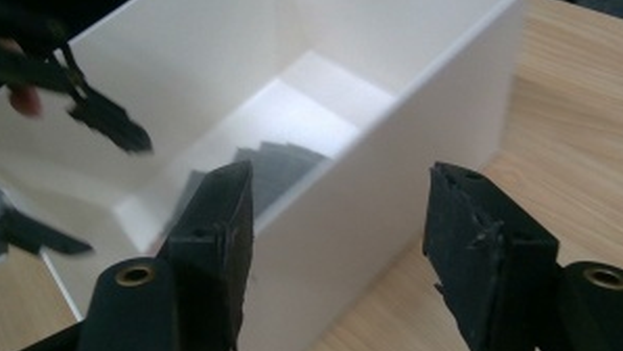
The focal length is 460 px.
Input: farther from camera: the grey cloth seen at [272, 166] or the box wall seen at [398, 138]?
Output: grey cloth
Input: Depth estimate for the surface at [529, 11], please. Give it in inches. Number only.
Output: 16.9
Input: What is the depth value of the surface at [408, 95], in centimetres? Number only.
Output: 20.5
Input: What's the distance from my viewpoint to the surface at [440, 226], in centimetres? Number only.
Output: 9.5
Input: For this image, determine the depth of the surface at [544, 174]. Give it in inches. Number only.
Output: 12.9
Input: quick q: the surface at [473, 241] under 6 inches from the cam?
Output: Yes.
